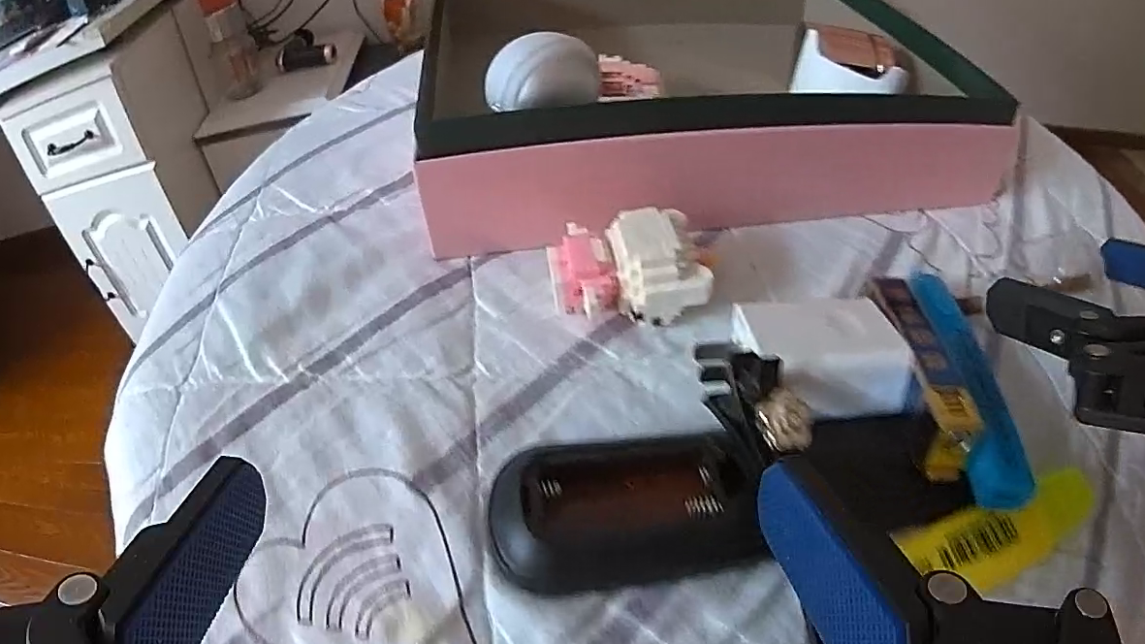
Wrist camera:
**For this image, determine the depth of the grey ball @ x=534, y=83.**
209 mm.

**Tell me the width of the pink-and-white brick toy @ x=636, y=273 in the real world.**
50 mm.

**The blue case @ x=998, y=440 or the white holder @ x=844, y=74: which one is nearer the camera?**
The blue case.

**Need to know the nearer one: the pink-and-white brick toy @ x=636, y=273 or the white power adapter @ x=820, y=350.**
The white power adapter.

